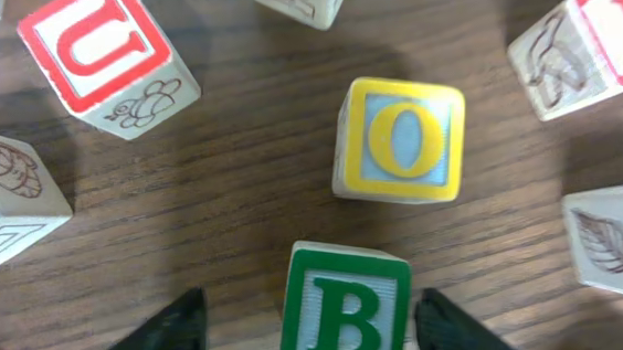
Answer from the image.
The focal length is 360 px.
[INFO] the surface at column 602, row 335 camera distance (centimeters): 12.1
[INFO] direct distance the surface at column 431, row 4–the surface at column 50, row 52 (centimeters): 12.3
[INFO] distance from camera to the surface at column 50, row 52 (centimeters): 9.1
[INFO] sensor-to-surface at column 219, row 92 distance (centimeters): 12.4
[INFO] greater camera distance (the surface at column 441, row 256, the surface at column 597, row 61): surface at column 441, row 256
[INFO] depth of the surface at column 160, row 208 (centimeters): 11.9
